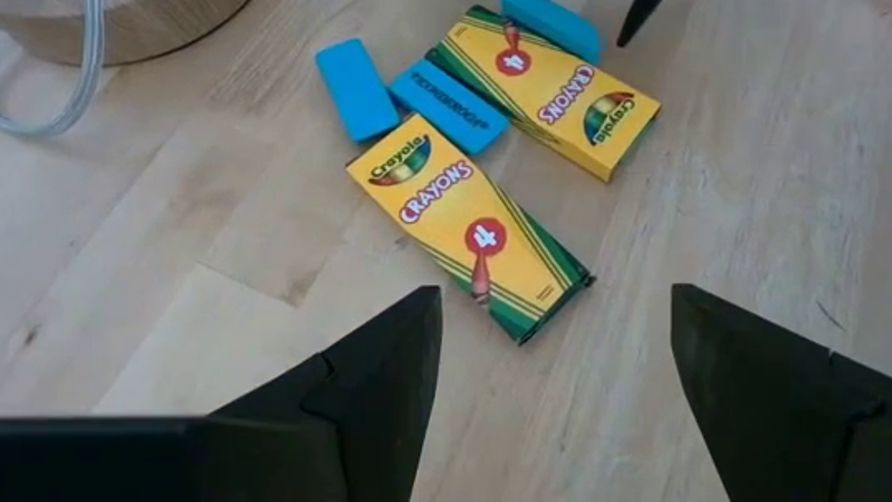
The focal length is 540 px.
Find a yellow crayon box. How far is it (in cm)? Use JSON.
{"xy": [507, 262], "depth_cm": 18.7}
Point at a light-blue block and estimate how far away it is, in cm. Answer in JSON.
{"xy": [363, 103], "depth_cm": 22.4}
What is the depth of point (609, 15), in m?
0.253
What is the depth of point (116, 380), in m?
0.189
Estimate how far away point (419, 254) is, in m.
0.205
